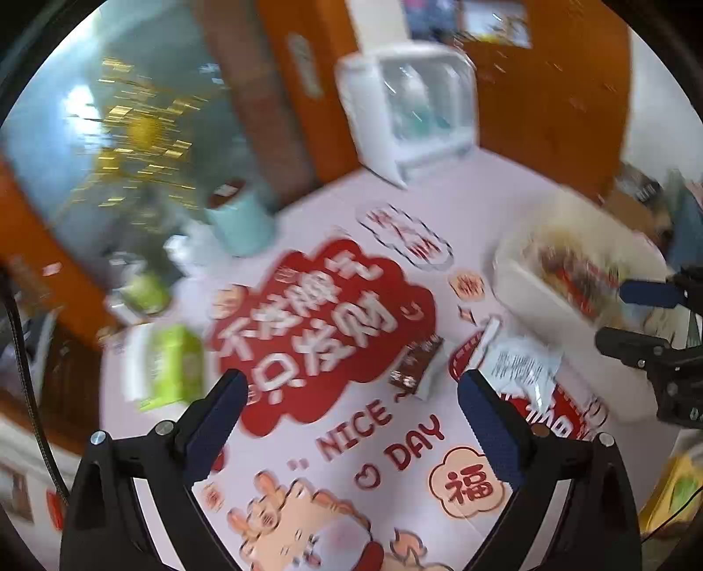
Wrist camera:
The point at (x=274, y=106) lies at roughly 45.1 centimetres from the camera.
Of the point at (x=143, y=247) and the point at (x=289, y=190), the one with the larger depth is the point at (x=289, y=190).
From the point at (x=143, y=247) to the point at (x=274, y=106) it is 42.0 centimetres.
From where the picture was taken, the point at (x=543, y=189) is about 45.3 centimetres away.
The estimated distance from the point at (x=227, y=260) to the point at (x=543, y=189) is 69.8 centimetres.
From the viewpoint of this photo, the point at (x=484, y=306) is 33.9 centimetres away.
In camera coordinates, the point at (x=227, y=260) has a depth of 49.9 centimetres.
The scene depth at the point at (x=347, y=186) is 58.7 centimetres.
